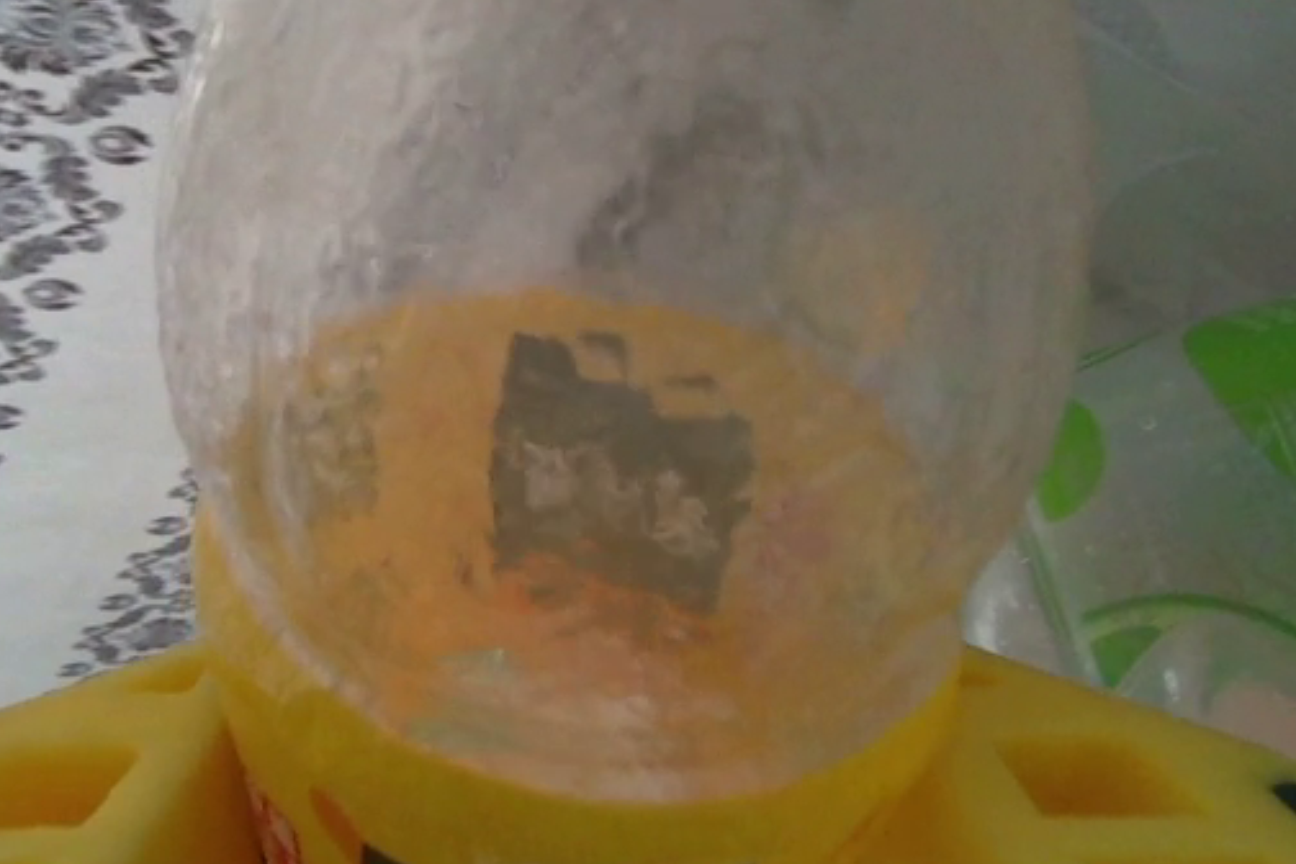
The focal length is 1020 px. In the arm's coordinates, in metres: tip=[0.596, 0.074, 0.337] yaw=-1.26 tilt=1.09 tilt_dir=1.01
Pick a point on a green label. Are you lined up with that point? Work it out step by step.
Green label: pixel (1263, 402)
Where the gripper would land if it went straight down: (1113, 641)
Gap right in the picture ≈ 0.026 m
Gap up in the picture ≈ 0.037 m
Picture right, in the arm's axes = (cos(yaw), sin(yaw)) = (cos(-1.26), sin(-1.26)) = (0.306, -0.952)
Picture up, in the arm's axes = (-sin(yaw), cos(yaw)) = (0.952, 0.306)
Move = gap right · picture right + gap up · picture up = 0.026 · (0.306, -0.952) + 0.037 · (0.952, 0.306) = (0.043, -0.013) m
New position = tip + move = (0.596, 0.074) + (0.043, -0.013) = (0.639, 0.061) m
Length of the move = √(0.043² + (-0.013)²) = 0.045 m
Lined up (within 0.02 m)? 0.045 ≥ 0.02, so no
